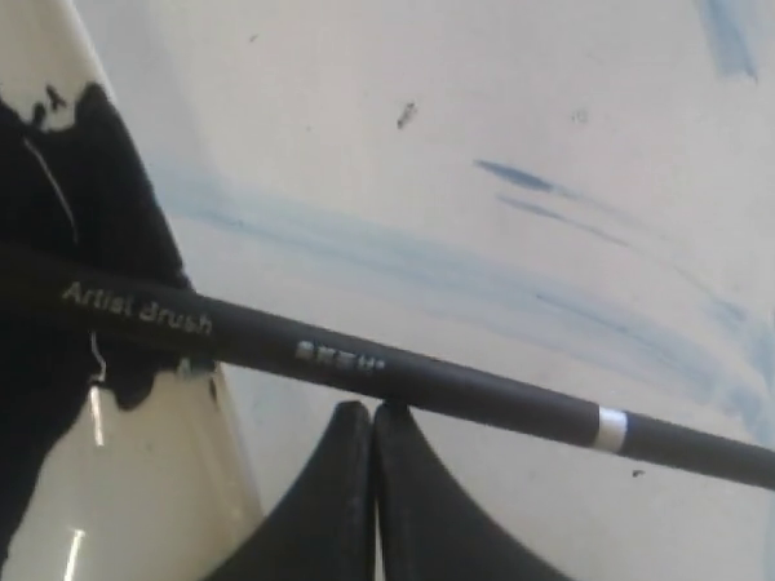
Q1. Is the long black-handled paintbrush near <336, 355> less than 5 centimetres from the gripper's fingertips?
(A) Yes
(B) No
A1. A

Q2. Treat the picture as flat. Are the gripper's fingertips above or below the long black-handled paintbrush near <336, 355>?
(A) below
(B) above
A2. A

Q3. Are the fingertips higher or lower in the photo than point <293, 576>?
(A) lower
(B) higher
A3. B

